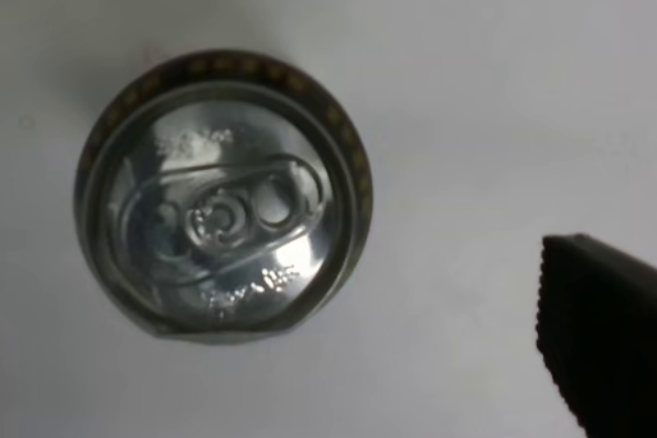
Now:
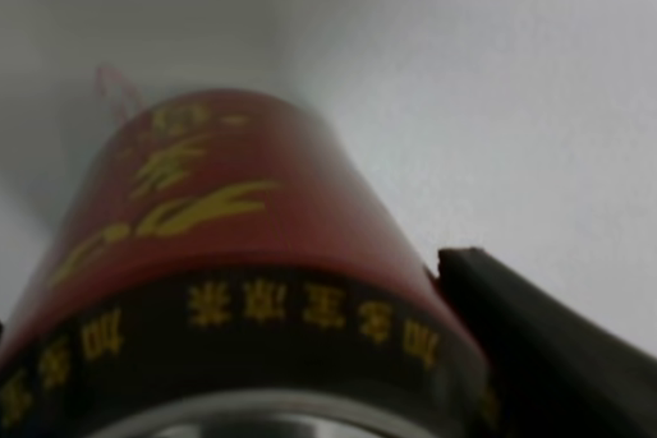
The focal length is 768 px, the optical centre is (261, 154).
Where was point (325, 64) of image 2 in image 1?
[293, 39]
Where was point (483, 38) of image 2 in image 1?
[395, 17]
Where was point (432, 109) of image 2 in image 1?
[365, 65]
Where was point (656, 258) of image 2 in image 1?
[527, 159]
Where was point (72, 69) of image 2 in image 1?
[132, 51]
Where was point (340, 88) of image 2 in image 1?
[304, 54]
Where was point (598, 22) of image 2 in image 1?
[469, 2]
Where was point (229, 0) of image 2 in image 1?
[229, 1]
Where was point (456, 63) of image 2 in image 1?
[379, 34]
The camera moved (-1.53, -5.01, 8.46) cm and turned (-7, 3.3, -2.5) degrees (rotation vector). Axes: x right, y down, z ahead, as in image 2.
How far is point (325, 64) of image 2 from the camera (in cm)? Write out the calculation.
Match in image 1: (293, 39)
Lens distortion: small
Corrected for the turn = (293, 39) rotated by (7, -3.3, 2.5) degrees = (256, -58)
Shift in y = -58 - 64 = -122 px
Pixels from centre = -58 - 154 = -212 px
Depth = (focal length * move down - pixels from centre * move ahead) / shift = (768 * (-5.01) - (-212) * 8.46) / (-122) = (-3847.68 - (-1793.52)) / (-122) = -2054.16 / (-122) = 16.8 cm
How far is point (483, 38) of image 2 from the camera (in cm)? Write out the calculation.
Match in image 1: (395, 17)
Lens distortion: small
Corrected for the turn = (395, 17) rotated by (7, -3.3, 2.5) degrees = (361, -76)
Shift in x = 361 - 483 = -122 px
Pixels from centre = 361 - 261 = 100 px
Depth = (focal length * move right - pixels from centre * move ahead) / shift = (768 * (-1.53) - 100 * 8.46) / (-122) = (-1175.04 - 846) / (-122) = -2021.04 / (-122) = 16.6 cm
